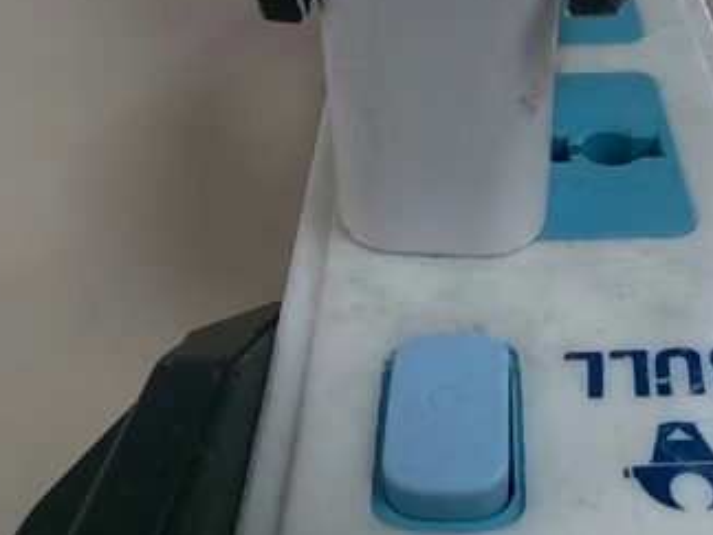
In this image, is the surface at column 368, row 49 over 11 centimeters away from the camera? No.
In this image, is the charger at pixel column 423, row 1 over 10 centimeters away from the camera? No.
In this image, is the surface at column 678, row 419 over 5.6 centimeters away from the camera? Yes.
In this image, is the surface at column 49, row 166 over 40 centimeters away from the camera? No.
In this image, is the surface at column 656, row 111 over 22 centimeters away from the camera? No.
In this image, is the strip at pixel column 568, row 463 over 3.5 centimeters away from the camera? Yes.
